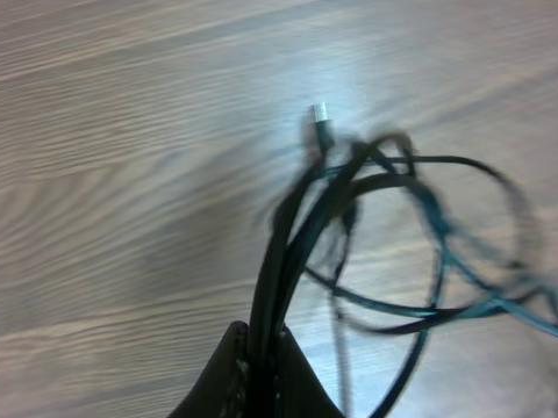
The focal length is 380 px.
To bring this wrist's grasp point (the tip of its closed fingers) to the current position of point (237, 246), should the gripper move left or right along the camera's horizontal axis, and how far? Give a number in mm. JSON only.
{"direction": "left", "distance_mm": 31}

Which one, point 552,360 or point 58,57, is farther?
point 552,360

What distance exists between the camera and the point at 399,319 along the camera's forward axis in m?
0.338

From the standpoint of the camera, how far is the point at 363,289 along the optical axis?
1.097 ft

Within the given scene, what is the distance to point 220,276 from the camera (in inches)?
12.91

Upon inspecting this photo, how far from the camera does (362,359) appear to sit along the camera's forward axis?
340mm

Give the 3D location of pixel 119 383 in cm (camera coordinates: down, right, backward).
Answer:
(15.8, -14.4, -33.3)

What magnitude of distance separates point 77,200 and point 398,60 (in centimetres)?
29.6

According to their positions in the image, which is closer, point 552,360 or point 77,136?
point 77,136

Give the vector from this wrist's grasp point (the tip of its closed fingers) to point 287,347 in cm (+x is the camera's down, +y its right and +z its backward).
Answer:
(-0.5, 0.6, 1.7)

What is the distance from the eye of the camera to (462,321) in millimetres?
341

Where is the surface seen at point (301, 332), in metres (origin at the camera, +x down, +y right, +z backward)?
(0.110, 0.020, -0.335)

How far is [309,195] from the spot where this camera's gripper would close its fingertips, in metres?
0.241

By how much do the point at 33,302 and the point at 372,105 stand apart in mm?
341

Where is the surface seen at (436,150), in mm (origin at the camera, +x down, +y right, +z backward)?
(-50, 134, -326)

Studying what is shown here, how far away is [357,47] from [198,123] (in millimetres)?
147

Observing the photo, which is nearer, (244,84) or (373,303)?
(244,84)

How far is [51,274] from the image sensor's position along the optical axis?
322mm

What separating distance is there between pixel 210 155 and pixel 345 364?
8.67 inches

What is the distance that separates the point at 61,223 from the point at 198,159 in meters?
0.132

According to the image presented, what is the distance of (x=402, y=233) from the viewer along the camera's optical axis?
331 mm

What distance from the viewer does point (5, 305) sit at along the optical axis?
322 millimetres

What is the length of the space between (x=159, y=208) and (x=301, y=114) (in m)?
0.145

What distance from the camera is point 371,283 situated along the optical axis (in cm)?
33.4

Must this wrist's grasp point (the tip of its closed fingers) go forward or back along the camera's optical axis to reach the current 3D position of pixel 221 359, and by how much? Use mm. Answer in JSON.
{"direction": "back", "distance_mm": 23}
